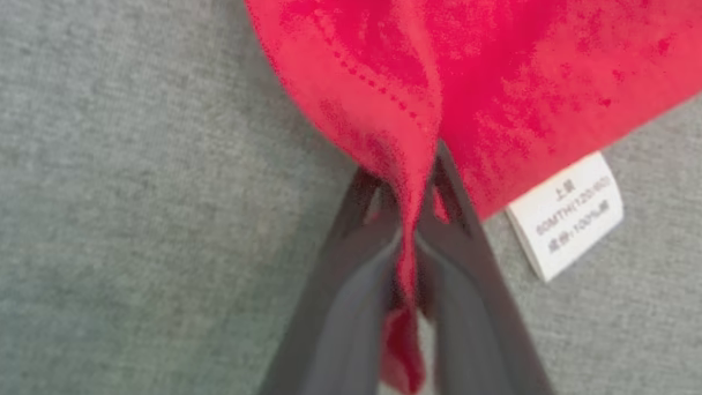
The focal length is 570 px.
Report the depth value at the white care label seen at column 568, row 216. 122 mm
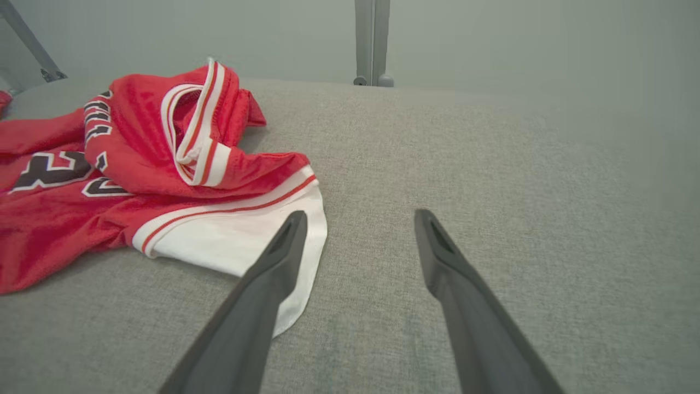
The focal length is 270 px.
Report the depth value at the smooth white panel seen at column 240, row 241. 173 mm
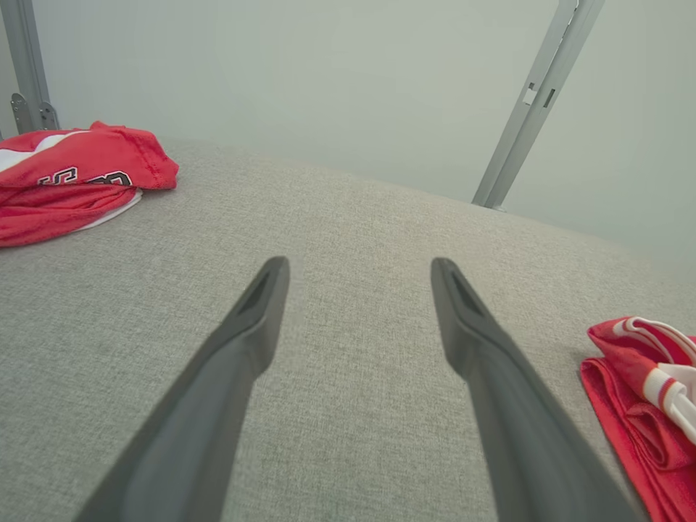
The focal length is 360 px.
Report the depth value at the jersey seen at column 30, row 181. 240 mm
